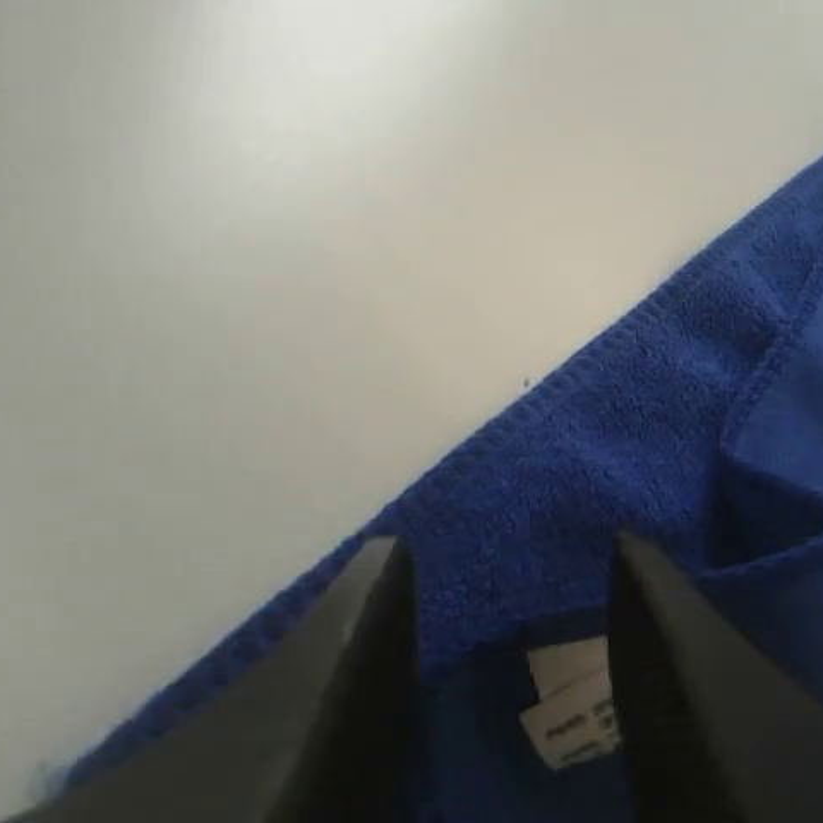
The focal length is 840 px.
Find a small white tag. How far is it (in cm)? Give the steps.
Location: (573, 724)
Endpoints: (562, 690), (590, 758)
Span in pixels = √((590 - 562)² + (758 - 690)²) = 74 px
Real span ≈ 1.2 cm
Depth = focal length · real span / span in pixels = 840 · 1.2 / 74 = 13.6 cm
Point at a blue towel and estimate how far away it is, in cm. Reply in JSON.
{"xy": [816, 415], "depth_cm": 20.8}
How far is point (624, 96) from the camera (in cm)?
24.4
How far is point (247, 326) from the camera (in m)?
0.154
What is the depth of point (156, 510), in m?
0.132
